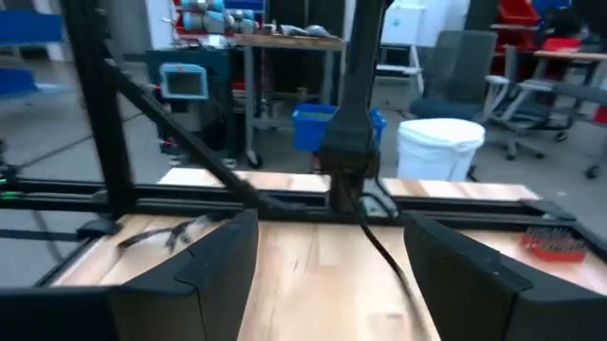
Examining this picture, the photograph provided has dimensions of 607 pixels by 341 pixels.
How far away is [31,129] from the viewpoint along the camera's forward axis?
3.10m

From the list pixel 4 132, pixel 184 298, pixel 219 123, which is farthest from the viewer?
pixel 4 132

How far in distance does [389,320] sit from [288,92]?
10.297 ft

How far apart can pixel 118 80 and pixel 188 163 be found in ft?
7.15

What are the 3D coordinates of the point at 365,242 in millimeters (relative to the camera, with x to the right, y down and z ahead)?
(90, 104, 454)

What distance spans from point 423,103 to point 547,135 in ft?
7.33

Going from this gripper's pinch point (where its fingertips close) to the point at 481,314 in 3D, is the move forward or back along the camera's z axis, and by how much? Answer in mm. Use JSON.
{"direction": "back", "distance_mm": 42}

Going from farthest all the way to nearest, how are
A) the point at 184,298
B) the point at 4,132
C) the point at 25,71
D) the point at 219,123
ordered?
the point at 25,71, the point at 4,132, the point at 219,123, the point at 184,298

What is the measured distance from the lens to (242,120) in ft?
8.65

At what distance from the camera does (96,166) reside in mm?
2395

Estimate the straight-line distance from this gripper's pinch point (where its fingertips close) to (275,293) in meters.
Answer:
0.28

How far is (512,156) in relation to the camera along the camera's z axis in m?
2.95

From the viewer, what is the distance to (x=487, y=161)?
2.88 m

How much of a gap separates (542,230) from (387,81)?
4.71 meters

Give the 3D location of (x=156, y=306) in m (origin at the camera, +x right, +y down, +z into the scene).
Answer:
(-0.021, 0.019, 0.044)

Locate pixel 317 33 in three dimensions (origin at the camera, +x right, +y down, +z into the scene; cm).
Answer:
(8.5, -95.8, 211.3)

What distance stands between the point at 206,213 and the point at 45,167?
8.549 ft

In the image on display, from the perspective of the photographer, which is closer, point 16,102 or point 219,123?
point 219,123

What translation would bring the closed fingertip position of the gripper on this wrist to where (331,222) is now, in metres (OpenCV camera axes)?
(0.032, 0.061, 0.384)

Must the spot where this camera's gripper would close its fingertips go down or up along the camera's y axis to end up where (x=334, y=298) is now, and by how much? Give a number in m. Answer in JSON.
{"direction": "down", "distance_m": 0.128}

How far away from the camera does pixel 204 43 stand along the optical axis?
2.11m

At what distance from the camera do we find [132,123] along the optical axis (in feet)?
11.14

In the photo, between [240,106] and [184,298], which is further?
[240,106]

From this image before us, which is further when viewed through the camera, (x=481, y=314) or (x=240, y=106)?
(x=240, y=106)

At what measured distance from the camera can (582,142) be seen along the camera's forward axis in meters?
3.37

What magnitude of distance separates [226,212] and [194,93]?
190.6 centimetres

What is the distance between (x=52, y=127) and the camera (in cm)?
319.5
